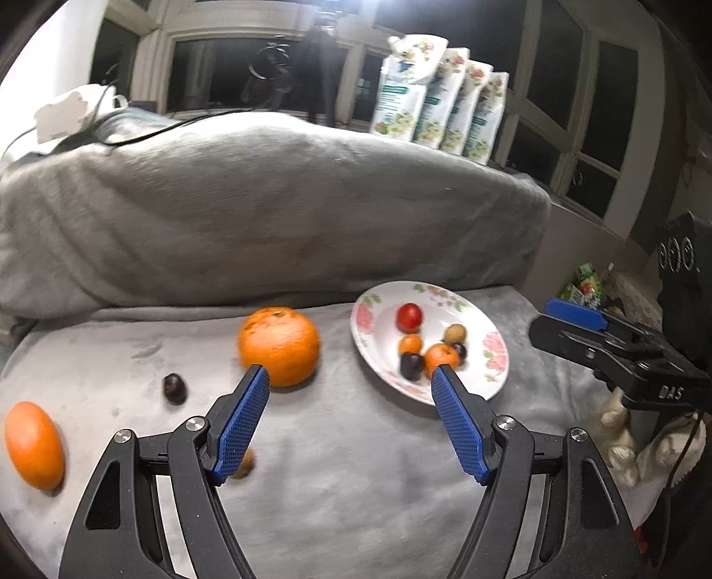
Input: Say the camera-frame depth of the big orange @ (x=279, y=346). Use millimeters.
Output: Around 203 millimeters.
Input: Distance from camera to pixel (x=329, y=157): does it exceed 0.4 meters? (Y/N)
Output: N
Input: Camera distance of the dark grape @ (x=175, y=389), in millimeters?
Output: 181 millimeters.
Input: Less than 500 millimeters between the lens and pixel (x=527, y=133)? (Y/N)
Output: N
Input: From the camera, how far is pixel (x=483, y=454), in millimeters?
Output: Roughly 63 millimeters.
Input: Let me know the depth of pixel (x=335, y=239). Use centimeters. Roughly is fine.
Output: It's roughly 27 centimeters from the lens.
